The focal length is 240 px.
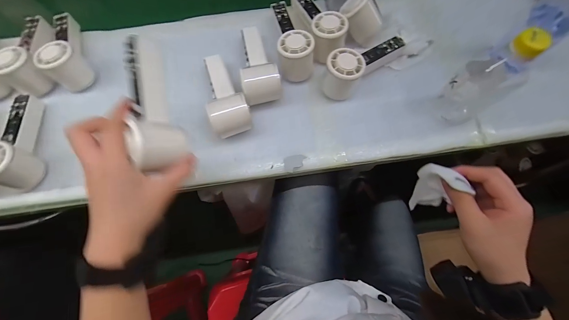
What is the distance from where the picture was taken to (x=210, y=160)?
37.2 centimetres

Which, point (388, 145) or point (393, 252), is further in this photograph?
point (393, 252)

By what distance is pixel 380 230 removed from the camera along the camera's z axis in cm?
53.8

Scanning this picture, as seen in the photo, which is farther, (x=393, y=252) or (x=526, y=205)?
(x=393, y=252)

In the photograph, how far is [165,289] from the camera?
0.860 m

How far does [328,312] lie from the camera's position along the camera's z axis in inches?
12.56

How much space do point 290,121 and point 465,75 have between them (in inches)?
9.96

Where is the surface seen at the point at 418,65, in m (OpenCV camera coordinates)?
(0.237, -0.167, 0.429)

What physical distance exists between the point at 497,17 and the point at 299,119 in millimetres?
455

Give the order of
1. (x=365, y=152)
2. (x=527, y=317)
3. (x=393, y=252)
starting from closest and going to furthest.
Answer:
(x=527, y=317), (x=365, y=152), (x=393, y=252)

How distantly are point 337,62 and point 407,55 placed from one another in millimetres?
154

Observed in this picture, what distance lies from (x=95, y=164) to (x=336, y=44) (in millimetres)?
358

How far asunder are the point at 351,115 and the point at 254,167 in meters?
0.181

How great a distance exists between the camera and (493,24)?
0.475 metres

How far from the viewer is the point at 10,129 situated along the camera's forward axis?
0.366 meters

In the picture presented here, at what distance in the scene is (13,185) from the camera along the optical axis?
0.339 m

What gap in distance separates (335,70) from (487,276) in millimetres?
307

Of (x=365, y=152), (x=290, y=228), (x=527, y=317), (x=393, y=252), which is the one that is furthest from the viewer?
(x=393, y=252)

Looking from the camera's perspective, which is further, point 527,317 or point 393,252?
point 393,252

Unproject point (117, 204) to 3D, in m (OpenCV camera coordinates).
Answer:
(-0.148, 0.040, 0.214)

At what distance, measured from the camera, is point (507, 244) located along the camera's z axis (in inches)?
9.64

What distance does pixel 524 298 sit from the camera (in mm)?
235

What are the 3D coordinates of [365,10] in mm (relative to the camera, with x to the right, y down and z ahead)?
(128, -236, 383)
